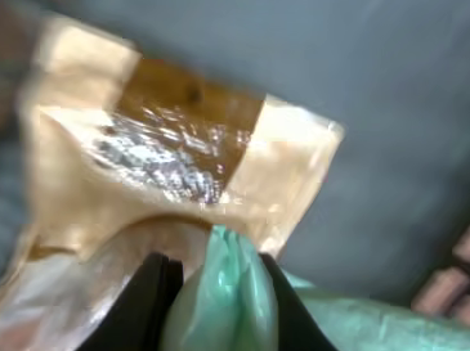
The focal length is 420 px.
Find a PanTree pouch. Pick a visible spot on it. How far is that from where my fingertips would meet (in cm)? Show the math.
Where the fingertips would meet: pixel (201, 274), depth ≈ 9.5 cm
PanTree pouch: pixel (155, 143), depth ≈ 22.7 cm
Ahead = object depth - fingertip depth = 22.7 - 9.5 = 13.2 cm
Right of the fingertips ≈ -2.7 cm
Down from the fingertips ≈ -2.5 cm
Straight-line distance = sqrt(ahead^2 + right^2 + down^2) = sqrt(13.2^2 + (-2.7)^2 + (-2.5)^2) = 13.7 cm
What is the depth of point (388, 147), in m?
0.225
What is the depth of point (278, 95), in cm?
22.6
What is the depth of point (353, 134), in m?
0.226
